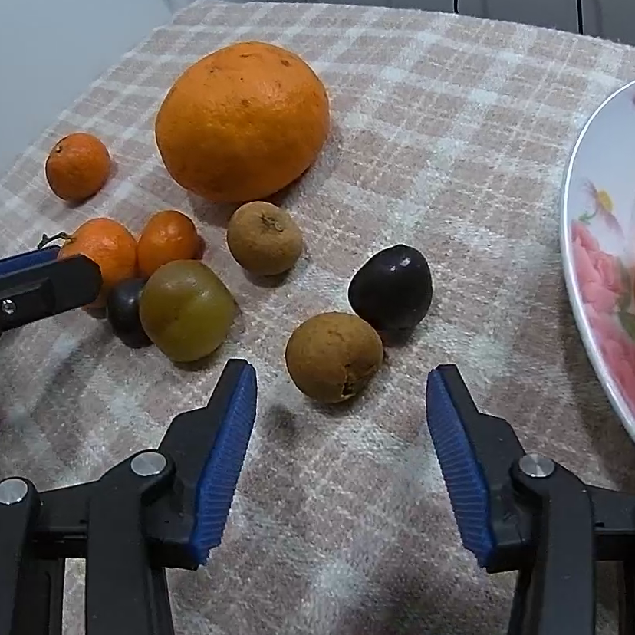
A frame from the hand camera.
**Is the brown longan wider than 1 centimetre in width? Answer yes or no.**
yes

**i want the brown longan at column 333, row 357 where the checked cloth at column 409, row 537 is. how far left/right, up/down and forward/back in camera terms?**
2.0 centimetres to the right, then 4.7 centimetres down, then 1.8 centimetres back

